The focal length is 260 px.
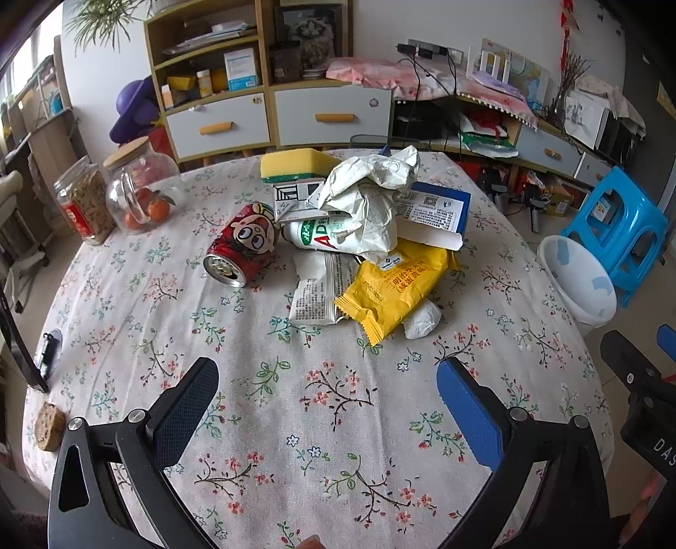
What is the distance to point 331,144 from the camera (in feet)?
2.508

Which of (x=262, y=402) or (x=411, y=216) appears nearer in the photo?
(x=262, y=402)

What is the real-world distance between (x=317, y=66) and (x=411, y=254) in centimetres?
82.9

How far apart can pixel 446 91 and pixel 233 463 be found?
98.4 cm

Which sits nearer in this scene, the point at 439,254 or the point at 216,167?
the point at 439,254

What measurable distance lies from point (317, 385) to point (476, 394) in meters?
0.134

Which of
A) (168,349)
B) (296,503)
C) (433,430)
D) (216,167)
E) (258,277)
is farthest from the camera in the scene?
(216,167)

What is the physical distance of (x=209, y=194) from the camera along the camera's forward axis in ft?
1.160

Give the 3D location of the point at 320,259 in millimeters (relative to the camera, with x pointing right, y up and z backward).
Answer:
(-10, 25, -248)

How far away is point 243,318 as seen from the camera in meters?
0.221

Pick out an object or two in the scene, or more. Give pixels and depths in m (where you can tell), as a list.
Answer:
- biscuit (50,427)
- red can (241,245): 0.217 m
- yellow sponge (296,163): 0.214 m
- yellow wrapper (397,287): 0.207 m
- paper wad (423,319): 0.201 m
- white wrapper (317,292): 0.224 m

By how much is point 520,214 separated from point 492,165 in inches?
9.40

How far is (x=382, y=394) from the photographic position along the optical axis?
18.0 cm

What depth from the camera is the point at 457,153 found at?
2.734 feet

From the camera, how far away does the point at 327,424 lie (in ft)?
0.548

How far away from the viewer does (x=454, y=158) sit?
33.74 inches

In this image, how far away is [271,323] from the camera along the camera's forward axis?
0.725 feet

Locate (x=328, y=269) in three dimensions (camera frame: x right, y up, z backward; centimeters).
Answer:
(-0.2, 1.4, -23.6)
